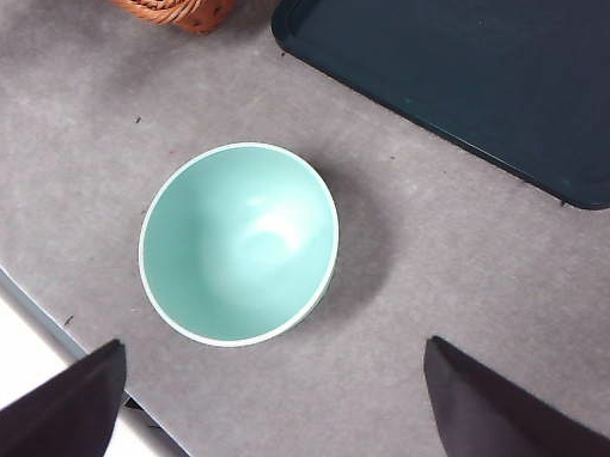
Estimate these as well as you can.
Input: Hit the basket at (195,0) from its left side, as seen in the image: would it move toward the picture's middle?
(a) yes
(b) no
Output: (a)
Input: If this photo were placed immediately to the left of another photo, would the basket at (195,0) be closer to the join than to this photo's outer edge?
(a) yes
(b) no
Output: (b)
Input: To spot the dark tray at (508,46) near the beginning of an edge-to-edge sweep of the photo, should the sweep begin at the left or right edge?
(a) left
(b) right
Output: (b)
